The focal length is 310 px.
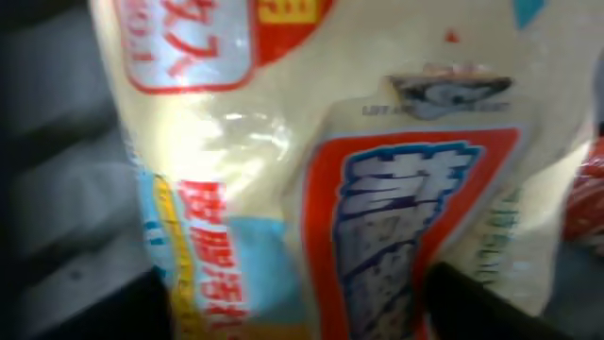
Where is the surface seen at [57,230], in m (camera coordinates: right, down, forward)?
(-0.074, 0.018, 0.091)

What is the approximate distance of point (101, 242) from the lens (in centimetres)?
9.5

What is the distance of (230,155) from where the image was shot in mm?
58

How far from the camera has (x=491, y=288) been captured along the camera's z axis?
0.092 meters

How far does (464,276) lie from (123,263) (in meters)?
0.101

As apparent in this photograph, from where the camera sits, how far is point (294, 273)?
64 mm

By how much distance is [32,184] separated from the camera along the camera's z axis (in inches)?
3.41

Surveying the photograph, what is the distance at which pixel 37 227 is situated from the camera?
0.295 feet

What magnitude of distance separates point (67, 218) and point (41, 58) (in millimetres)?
45

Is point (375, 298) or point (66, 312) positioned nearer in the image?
point (375, 298)

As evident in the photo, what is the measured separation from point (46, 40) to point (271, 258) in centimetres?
8.1

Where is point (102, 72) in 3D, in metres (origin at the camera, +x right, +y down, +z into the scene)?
(-0.055, -0.027, 0.083)

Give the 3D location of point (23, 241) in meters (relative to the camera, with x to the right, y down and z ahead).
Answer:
(-0.083, 0.021, 0.089)

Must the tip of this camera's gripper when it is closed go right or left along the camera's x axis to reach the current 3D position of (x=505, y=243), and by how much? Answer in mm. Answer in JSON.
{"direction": "right", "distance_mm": 59}

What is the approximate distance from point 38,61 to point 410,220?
0.103 metres

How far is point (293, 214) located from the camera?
0.060m

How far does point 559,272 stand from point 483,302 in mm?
75

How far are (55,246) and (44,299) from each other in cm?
1.9

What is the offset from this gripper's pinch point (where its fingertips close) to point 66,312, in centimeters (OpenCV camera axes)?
(-7.5, 1.1, 0.2)

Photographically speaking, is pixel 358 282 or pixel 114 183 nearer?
pixel 358 282

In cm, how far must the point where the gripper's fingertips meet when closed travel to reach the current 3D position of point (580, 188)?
9.6

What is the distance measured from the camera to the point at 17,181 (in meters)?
0.086

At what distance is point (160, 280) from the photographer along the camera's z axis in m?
0.077

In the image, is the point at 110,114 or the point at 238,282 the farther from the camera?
the point at 110,114
